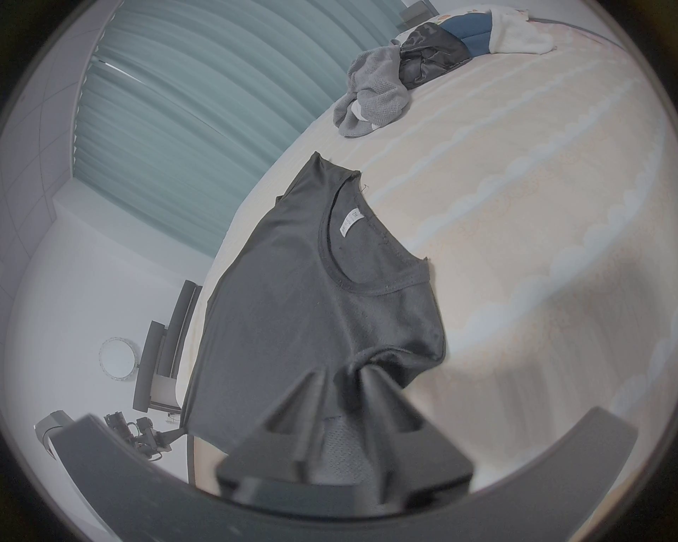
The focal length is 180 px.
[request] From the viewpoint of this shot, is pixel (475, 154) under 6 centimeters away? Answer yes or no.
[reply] no
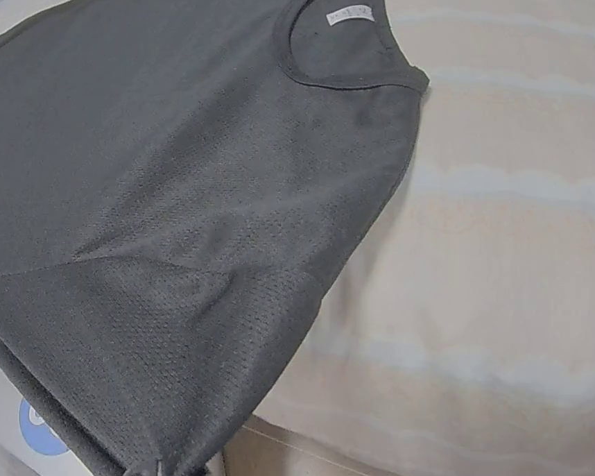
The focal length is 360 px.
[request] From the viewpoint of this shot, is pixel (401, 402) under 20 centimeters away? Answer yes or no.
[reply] yes
